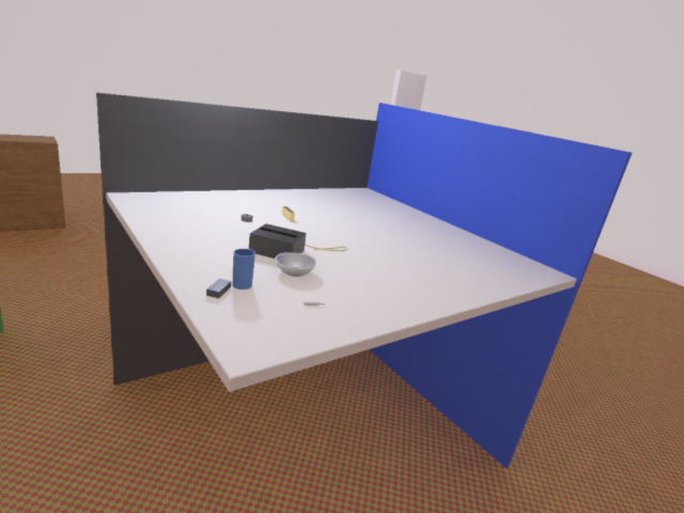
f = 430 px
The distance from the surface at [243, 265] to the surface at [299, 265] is 215 mm.
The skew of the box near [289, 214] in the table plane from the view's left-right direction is 61°.
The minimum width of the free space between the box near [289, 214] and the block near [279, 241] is 230 mm.
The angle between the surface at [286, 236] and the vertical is 88°.
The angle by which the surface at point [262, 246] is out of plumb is 0°.
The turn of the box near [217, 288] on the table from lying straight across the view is 79°.
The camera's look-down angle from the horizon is 22°.
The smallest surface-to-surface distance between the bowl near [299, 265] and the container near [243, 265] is 82 mm.
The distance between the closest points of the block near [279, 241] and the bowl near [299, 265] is 9 mm.
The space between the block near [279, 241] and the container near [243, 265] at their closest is 168 mm.
